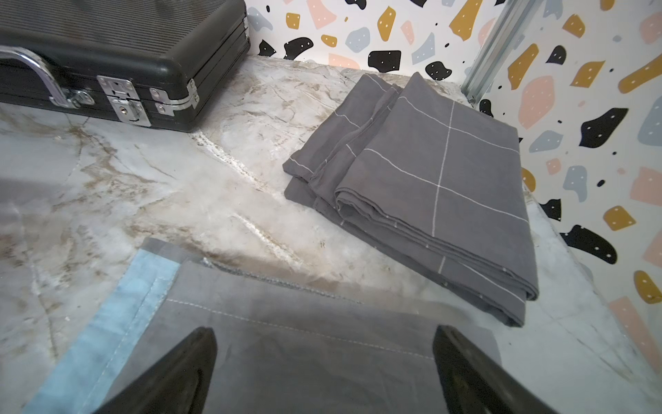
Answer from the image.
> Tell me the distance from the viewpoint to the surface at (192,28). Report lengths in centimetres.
23.1
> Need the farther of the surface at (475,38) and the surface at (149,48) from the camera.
surface at (475,38)
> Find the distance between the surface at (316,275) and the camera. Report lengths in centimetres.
16.6
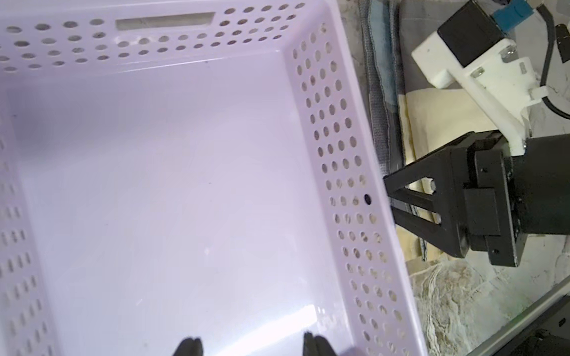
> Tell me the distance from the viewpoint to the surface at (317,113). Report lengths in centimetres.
29.9
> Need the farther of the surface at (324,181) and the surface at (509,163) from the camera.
surface at (324,181)
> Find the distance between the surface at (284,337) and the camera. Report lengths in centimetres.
30.4
